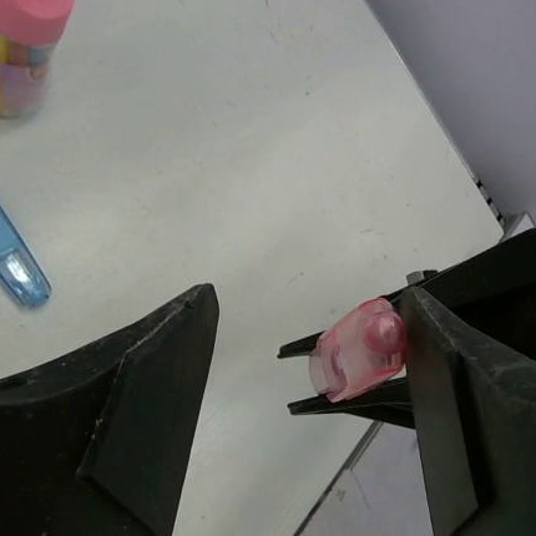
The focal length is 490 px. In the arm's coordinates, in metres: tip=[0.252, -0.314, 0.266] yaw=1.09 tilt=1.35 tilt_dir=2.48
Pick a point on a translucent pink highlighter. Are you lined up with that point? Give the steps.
Translucent pink highlighter: at (360, 352)
Spot straight below the gripper: (88, 376)
Offset right in the picture ≈ 0.013 m
Offset up in the picture ≈ -0.017 m, after correcting for the viewing angle (in raw pixels, the point is above the landing spot)
Picture right, in the arm's axes = (cos(yaw), sin(yaw)) = (cos(1.09), sin(1.09)) = (0.462, 0.887)
Picture up, in the arm's axes = (-sin(yaw), cos(yaw)) = (-0.887, 0.462)
Move = offset right × picture right + offset up × picture up = 0.013 × (0.462, 0.887) + (-0.017) × (-0.887, 0.462) = (0.021, 0.004) m
Goal = tip + move = (0.252, -0.314) + (0.021, 0.004) = (0.273, -0.310) m
Length of the move = √(0.021² + 0.004²) = 0.021 m
Lined up (within 0.02 m)? 0.021 ≥ 0.02, so no
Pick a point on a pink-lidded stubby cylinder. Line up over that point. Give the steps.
Pink-lidded stubby cylinder: at (25, 3)
Spot straight below the gripper: (88, 376)
Offset right in the picture ≈ -0.093 m
Offset up in the picture ≈ 0.163 m
Picture right, in the arm's axes = (cos(yaw), sin(yaw)) = (cos(1.09), sin(1.09)) = (0.462, 0.887)
Picture up, in the arm's axes = (-sin(yaw), cos(yaw)) = (-0.887, 0.462)
Move = offset right × picture right + offset up × picture up = -0.093 × (0.462, 0.887) + 0.163 × (-0.887, 0.462) = (-0.188, -0.007) m
Goal = tip + move = (0.252, -0.314) + (-0.188, -0.007) = (0.064, -0.321) m
Length of the move = √((-0.188)² + (-0.007)²) = 0.188 m
Lined up before the move (within 0.02 m)? 0.188 ≥ 0.02, so no
